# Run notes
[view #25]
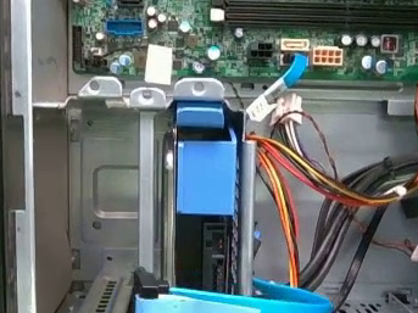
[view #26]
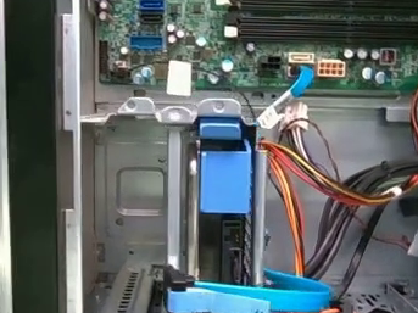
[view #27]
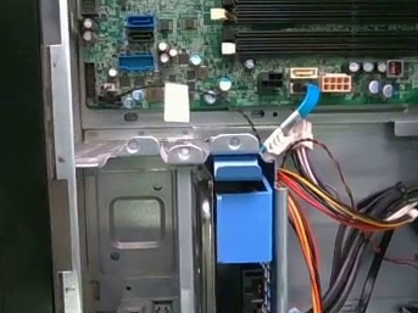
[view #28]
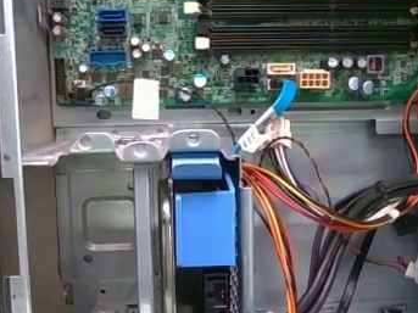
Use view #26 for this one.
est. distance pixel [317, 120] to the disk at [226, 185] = 178 millimetres
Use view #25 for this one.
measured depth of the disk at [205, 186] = 177 millimetres
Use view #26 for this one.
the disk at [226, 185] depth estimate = 209 millimetres
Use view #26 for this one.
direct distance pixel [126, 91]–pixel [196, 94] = 52 millimetres
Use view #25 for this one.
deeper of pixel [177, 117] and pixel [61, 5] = Pixel [61, 5]
